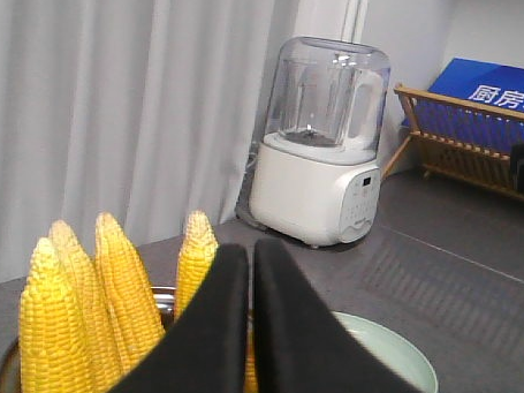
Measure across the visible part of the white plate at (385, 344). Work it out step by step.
True size ≈ 14.3 cm
Endpoints: (348, 313), (437, 386)
Size in pixels = sqrt((437 - 348)^2 + (386 - 313)^2) = 115 px
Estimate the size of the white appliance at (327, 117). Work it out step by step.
True size ≈ 36.6 cm
Endpoints: (305, 242), (342, 41)
Size in pixels = sqrt((342 - 305)^2 + (242 - 41)^2) = 204 px
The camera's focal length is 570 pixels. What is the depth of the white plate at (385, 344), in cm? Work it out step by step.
Distance from the camera = focal length * true size / size in pixels = 570 * 14.3 / 115 = 70.9 cm
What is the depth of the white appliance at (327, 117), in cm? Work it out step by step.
Distance from the camera = focal length * true size / size in pixels = 570 * 36.6 / 204 = 102.3 cm
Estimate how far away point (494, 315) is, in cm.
87.5
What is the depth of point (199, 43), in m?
0.909
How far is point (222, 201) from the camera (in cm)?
106.3
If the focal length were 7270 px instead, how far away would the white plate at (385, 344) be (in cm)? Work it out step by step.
Distance from the camera = focal length * true size / size in pixels = 7270 * 14.3 / 115 = 904.0 cm
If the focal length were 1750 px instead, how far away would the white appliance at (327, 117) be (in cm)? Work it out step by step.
Distance from the camera = focal length * true size / size in pixels = 1750 * 36.6 / 204 = 314.0 cm
